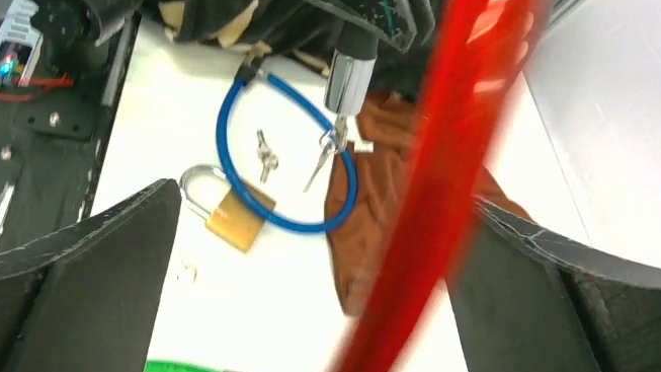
From the lens, the brass padlock seen at (234, 222) is about 448 mm away.
Compared with the jaws, the brass padlock seen at (234, 222) is off to the left.
